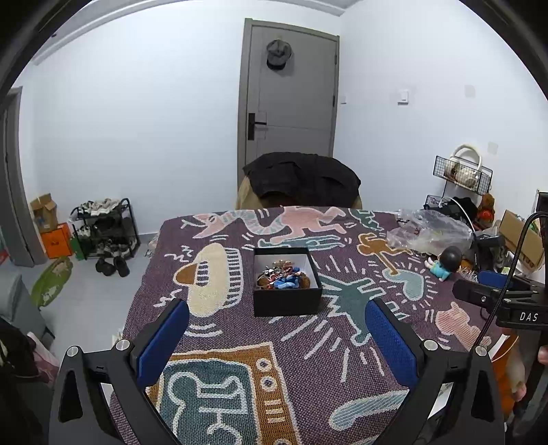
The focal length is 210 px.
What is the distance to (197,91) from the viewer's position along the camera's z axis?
1.288m

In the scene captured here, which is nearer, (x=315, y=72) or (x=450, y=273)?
(x=450, y=273)

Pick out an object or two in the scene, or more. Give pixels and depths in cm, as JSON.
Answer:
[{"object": "black garment", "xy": [301, 179], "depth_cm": 81.8}, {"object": "black box", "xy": [287, 301], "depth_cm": 30.4}, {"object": "patterned cloth", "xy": [308, 369], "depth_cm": 23.8}, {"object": "grey door", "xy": [290, 92], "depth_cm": 147.0}]

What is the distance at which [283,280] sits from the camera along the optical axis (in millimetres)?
327

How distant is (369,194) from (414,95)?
80.1 centimetres

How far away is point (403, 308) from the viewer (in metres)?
0.330

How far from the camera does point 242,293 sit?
361 mm

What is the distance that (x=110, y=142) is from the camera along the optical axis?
4.063ft

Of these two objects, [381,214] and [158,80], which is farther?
[158,80]

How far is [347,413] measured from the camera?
178 millimetres

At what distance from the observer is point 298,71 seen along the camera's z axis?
137.3cm

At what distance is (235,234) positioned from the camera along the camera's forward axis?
542mm

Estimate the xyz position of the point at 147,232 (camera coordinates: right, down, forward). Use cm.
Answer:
(-123.1, -5.0, 174.9)

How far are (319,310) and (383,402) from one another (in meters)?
0.189

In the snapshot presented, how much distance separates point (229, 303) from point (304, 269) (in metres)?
0.155

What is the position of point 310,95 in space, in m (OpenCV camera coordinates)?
(0.298, -1.243, 1.518)

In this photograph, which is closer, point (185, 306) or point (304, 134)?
point (185, 306)

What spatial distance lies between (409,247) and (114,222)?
6.566ft
